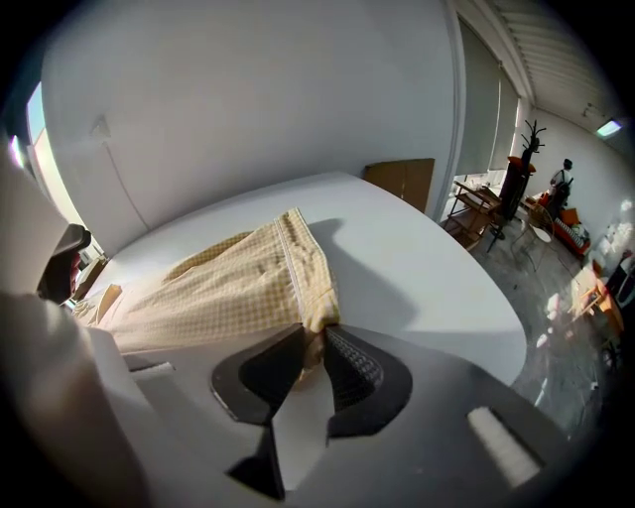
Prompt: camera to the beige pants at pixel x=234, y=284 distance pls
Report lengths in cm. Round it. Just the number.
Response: 16

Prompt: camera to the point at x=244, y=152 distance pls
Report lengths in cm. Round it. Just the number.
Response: 47

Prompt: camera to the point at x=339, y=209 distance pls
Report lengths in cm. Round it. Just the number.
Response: 27

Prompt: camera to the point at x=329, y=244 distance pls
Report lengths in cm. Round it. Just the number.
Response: 20

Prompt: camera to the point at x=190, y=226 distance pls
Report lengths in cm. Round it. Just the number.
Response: 36

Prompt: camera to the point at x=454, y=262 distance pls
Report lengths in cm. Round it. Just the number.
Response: 14

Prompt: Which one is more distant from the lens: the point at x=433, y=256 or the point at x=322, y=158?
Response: point at x=322, y=158

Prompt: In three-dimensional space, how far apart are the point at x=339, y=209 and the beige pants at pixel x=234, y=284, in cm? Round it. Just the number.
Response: 21

